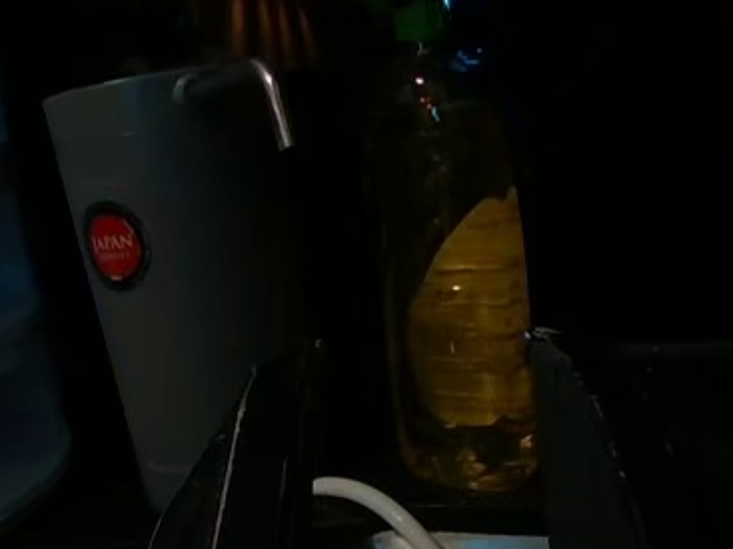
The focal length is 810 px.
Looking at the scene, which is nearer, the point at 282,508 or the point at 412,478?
the point at 282,508

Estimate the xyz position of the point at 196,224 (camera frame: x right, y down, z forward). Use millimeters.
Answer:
(-84, -25, 396)

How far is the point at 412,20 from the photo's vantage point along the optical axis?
0.395 metres

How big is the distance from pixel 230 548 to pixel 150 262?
0.344m

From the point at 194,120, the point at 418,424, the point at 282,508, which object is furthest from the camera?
the point at 418,424

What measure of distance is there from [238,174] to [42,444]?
0.239 m

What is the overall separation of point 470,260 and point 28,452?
30.3cm

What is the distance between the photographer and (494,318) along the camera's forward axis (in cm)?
42.5

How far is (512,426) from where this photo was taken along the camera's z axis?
0.434m

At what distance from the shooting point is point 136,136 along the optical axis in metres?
0.387

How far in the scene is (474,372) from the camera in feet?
1.431

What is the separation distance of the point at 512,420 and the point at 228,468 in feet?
1.217

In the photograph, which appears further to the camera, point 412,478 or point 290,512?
point 412,478

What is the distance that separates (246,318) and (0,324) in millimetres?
150

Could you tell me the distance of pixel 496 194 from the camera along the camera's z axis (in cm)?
40.7

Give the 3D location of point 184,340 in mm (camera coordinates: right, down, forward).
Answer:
(-92, 33, 410)

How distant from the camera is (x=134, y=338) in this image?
419 millimetres

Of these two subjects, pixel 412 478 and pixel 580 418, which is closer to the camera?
pixel 580 418

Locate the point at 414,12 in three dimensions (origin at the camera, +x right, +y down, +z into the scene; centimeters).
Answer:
(2.4, -13.0, 39.3)

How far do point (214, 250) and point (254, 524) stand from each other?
0.337m

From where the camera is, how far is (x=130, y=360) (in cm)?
42.5

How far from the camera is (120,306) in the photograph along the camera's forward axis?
16.34 inches

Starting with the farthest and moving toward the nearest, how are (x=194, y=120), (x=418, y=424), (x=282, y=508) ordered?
1. (x=418, y=424)
2. (x=194, y=120)
3. (x=282, y=508)
